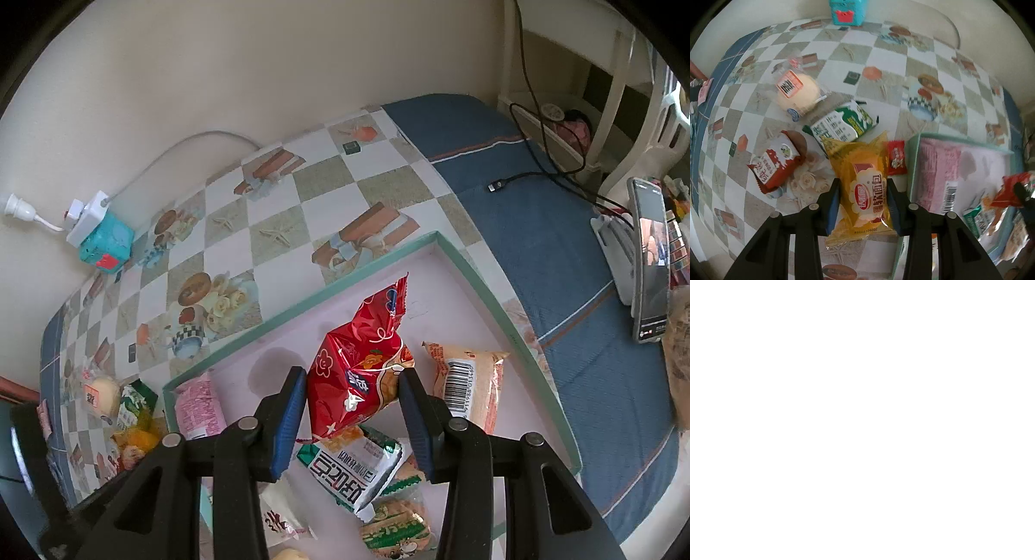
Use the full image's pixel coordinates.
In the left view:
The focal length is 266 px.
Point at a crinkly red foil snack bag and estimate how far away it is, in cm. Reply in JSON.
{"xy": [360, 366], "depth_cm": 10.5}
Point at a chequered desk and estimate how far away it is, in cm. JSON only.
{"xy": [276, 207], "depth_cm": 28.6}
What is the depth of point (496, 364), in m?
0.153
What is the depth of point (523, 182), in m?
0.238
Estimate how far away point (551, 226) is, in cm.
21.3
